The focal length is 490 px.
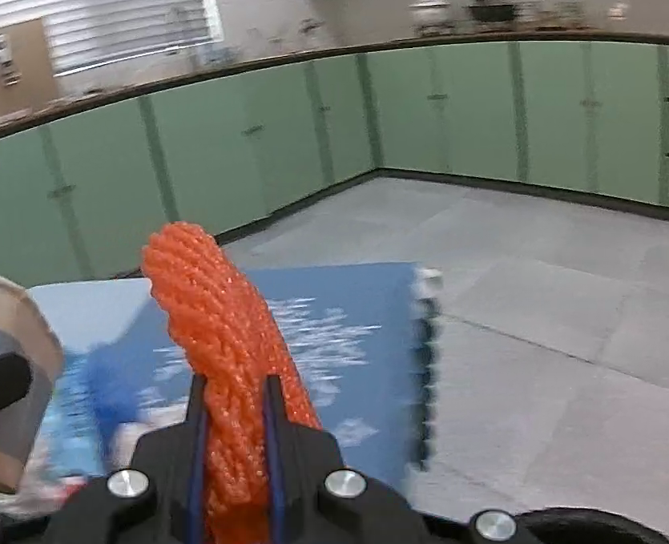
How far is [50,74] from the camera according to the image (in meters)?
1.644

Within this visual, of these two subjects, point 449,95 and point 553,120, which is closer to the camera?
point 553,120

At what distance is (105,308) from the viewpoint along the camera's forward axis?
0.579 m

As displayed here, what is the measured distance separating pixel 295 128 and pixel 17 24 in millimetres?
1392

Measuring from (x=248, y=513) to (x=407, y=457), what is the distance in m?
0.272

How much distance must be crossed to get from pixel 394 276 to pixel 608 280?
1230 mm

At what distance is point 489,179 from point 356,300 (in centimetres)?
208.6

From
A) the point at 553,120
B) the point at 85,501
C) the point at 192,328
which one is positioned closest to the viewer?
the point at 85,501

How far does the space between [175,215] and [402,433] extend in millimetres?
1829

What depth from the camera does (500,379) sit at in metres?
1.136

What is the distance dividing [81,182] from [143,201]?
28.2cm

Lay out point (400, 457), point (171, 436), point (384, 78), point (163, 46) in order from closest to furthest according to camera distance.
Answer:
point (171, 436)
point (400, 457)
point (163, 46)
point (384, 78)

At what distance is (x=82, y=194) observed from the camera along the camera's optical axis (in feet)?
5.507

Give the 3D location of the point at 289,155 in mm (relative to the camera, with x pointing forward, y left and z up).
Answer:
(2359, 210, 573)

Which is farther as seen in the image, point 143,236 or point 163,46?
point 163,46

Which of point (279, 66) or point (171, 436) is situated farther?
point (279, 66)

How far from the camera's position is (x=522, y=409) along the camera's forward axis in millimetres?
1030

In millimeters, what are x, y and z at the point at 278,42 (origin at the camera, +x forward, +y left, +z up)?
(2764, 296, 1400)

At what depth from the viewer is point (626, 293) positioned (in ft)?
4.503

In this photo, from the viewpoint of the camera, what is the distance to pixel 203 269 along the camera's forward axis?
14.7 cm

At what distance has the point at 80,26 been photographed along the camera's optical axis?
194.1 centimetres

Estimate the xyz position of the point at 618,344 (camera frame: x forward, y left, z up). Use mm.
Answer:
(1162, -783, -188)

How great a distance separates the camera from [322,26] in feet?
9.754
